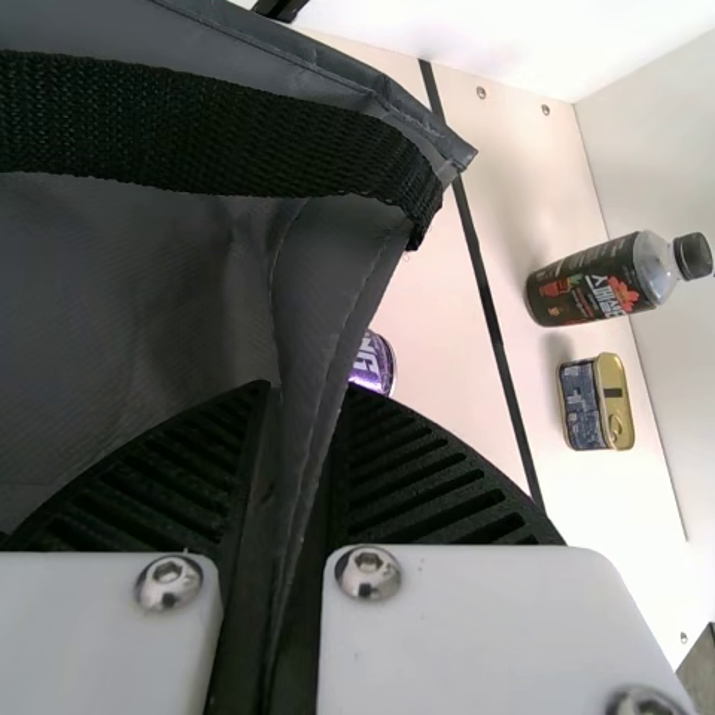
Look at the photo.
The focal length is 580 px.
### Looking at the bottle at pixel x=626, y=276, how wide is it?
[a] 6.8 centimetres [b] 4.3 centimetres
[a]

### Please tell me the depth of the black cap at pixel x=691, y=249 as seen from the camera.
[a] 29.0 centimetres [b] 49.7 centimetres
[b]

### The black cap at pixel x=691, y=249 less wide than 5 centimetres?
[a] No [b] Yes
[b]

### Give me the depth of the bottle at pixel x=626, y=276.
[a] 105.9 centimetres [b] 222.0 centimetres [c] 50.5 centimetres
[c]

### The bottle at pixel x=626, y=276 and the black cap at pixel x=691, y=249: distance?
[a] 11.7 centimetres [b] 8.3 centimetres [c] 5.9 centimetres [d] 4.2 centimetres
[c]

